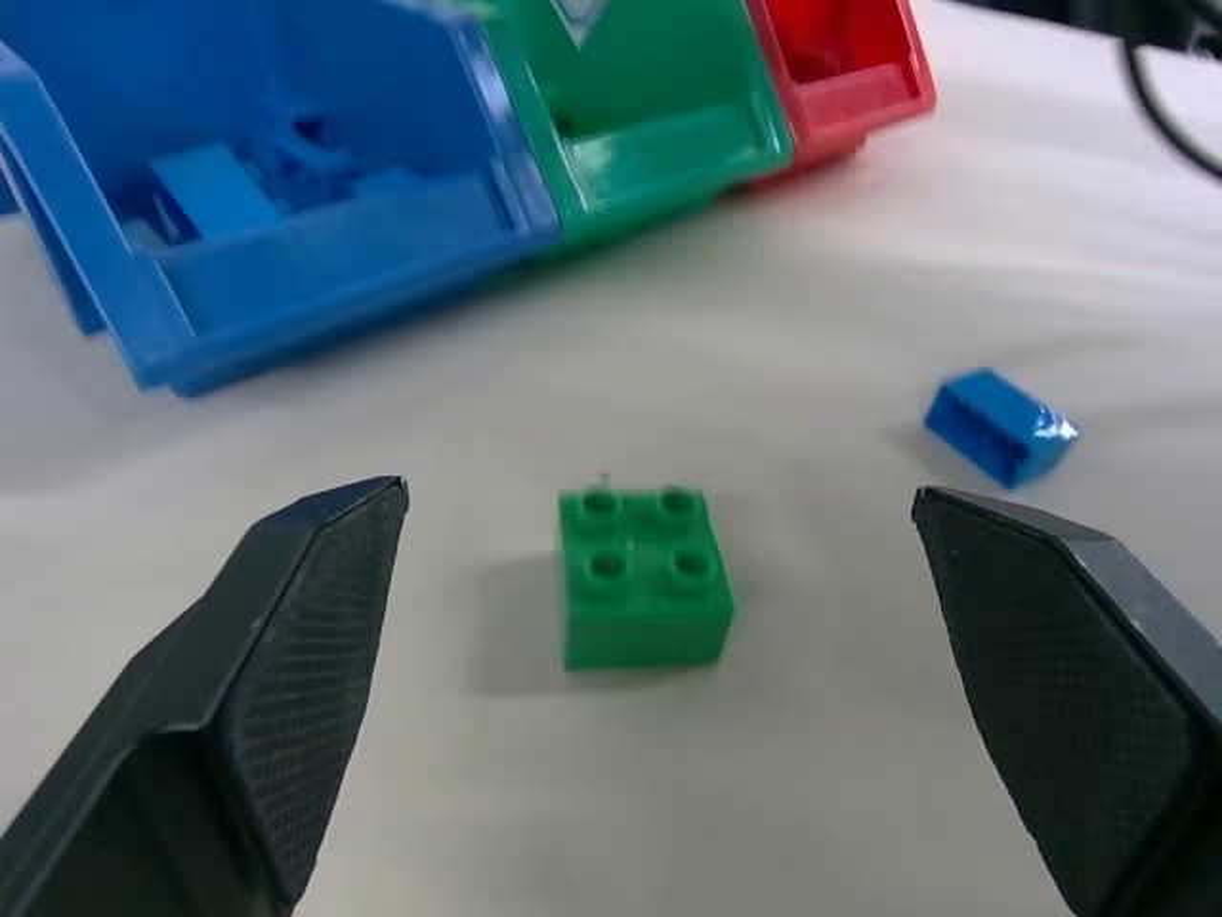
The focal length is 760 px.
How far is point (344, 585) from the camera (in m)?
0.079
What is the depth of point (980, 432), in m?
0.201
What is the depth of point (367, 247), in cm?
19.6
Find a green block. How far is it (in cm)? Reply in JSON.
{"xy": [644, 575], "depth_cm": 14.3}
